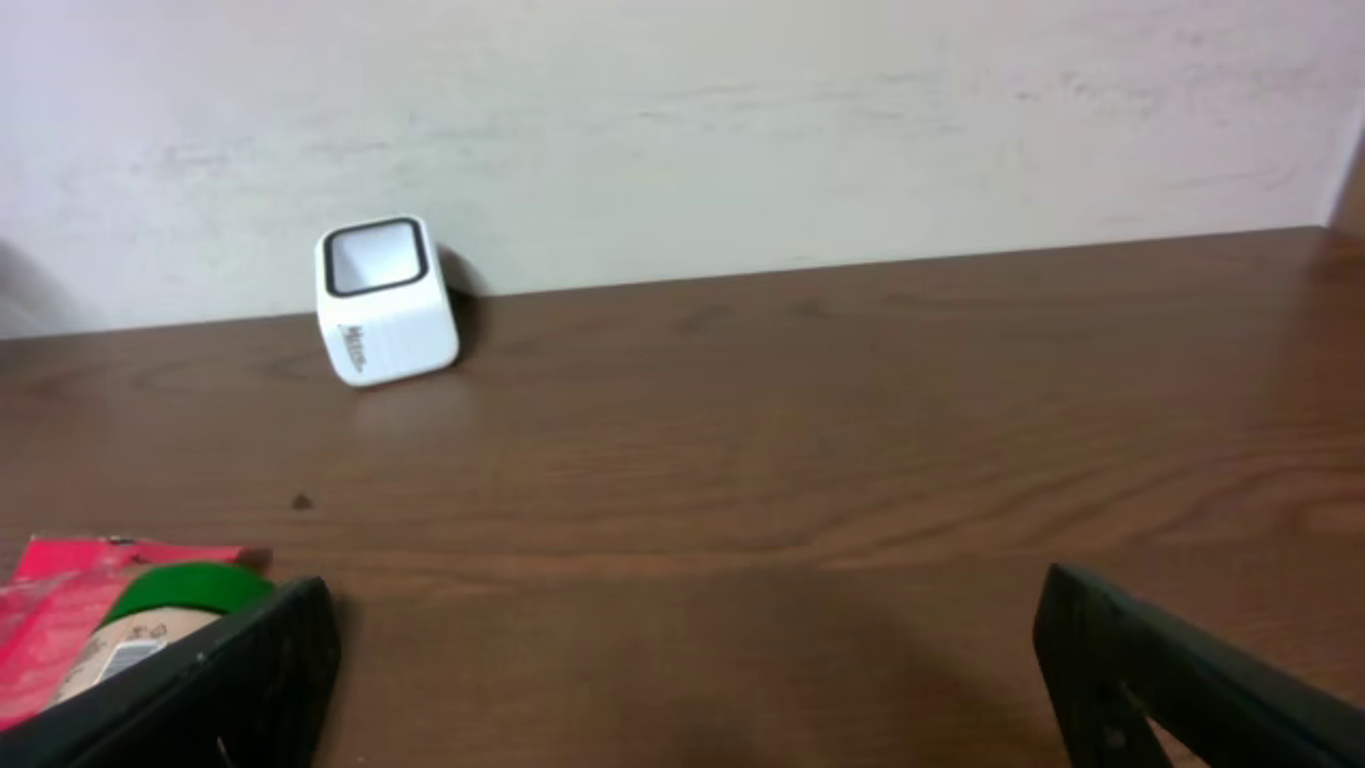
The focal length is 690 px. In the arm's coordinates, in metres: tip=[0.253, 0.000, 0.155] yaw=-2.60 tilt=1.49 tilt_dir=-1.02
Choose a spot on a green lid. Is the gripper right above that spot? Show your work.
Green lid: at (216, 587)
Where the gripper would land: below the picture
Error right in the picture: about -0.181 m
Error up in the picture: about 0.115 m
Picture right, in the arm's axes = (cos(yaw), sin(yaw)) = (cos(-2.60), sin(-2.60)) = (-0.857, -0.516)
Picture up, in the arm's axes = (-sin(yaw), cos(yaw)) = (0.516, -0.857)
Move = error right * picture right + error up * picture up = -0.181 * (-0.857, -0.516) + 0.115 * (0.516, -0.857) = (0.214, -0.005) m
Goal = tip + move = (0.253, 0.000) + (0.214, -0.005) = (0.467, -0.005) m
Distance to move = sqrt(0.214^2 + (-0.005)^2) = 0.214 m
Lined up (within 0.02 m)? 0.214 >= 0.02, so no
